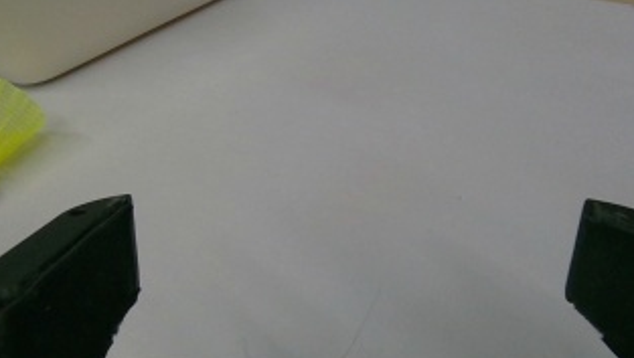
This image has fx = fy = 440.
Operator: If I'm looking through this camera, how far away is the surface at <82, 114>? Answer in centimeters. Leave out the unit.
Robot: 31.1
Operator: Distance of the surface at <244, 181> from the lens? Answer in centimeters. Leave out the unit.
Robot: 23.7
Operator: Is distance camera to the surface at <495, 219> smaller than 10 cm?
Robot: nope
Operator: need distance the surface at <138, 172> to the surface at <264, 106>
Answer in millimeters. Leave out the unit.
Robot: 89
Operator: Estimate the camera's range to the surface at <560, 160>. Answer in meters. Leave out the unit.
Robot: 0.215
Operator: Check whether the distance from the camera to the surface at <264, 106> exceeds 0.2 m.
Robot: yep
